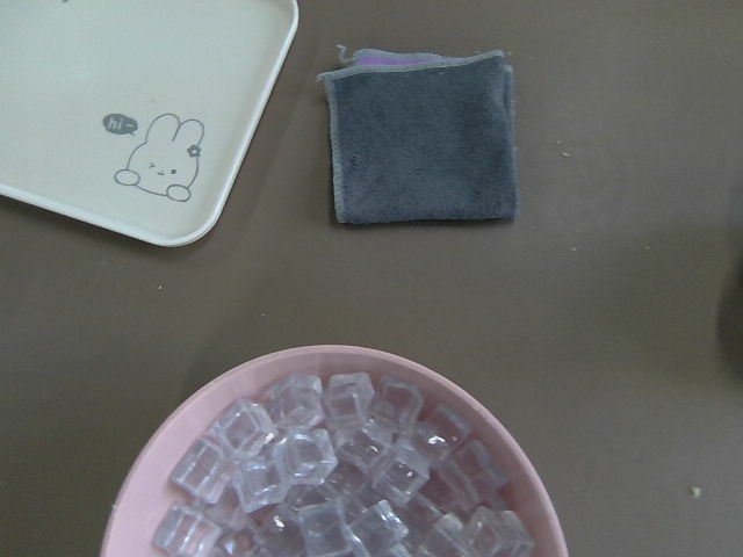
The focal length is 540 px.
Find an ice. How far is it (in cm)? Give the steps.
Location: (244, 428)
Edge pixels: (225, 447), (264, 409)
Apparent size = √((264 - 225)² + (447 - 409)²) = 54 px
Actual size ≈ 2.8 cm
Depth = focal length · actual size / apparent size = 540 · 2.8 / 54 = 28.0 cm
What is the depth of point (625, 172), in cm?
36.3
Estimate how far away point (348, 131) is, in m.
0.375
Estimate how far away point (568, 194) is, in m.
0.362
